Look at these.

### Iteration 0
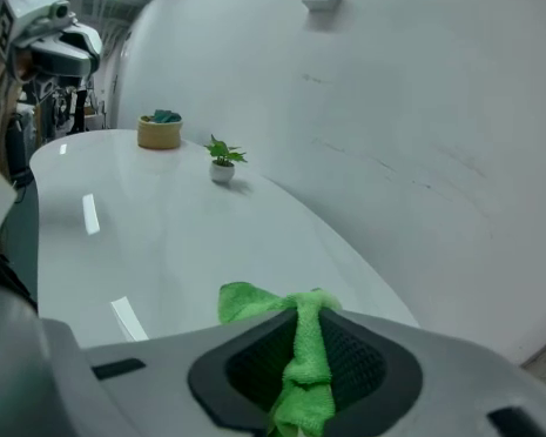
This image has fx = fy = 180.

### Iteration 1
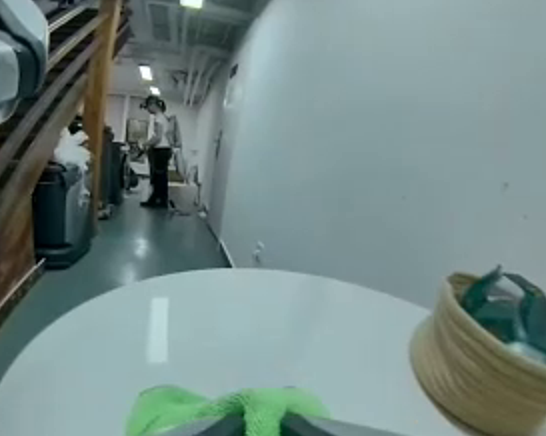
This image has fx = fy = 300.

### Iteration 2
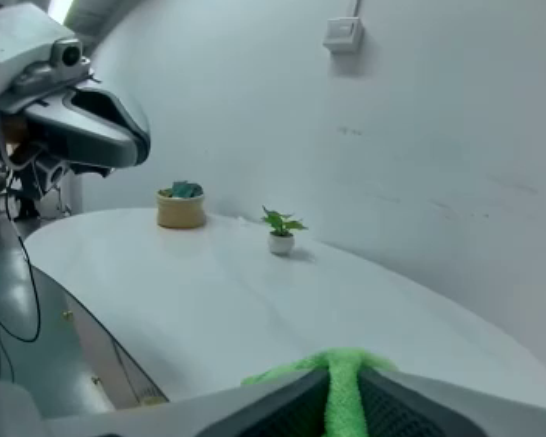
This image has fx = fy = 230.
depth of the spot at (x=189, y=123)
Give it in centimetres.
103.1
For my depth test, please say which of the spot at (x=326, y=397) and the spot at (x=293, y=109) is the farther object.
spot at (x=293, y=109)
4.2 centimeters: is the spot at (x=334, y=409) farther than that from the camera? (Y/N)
Y
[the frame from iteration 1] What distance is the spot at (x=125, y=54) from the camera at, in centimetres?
385.0
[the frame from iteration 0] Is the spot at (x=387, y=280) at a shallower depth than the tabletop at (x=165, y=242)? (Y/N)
N
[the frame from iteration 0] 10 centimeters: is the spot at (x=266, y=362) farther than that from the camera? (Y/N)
N
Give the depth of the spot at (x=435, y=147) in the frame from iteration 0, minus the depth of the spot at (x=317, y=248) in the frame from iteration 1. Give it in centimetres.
-81.9
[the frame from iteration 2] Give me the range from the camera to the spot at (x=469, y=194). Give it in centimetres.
39.8
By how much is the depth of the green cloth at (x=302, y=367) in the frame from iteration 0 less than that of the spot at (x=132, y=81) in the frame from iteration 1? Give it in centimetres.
394.6
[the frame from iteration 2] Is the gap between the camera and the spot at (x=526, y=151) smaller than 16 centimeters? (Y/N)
N
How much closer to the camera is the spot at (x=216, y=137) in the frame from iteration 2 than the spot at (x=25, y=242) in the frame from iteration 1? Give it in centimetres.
52.8
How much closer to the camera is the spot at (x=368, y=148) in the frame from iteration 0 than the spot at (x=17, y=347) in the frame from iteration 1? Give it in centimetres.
65.0
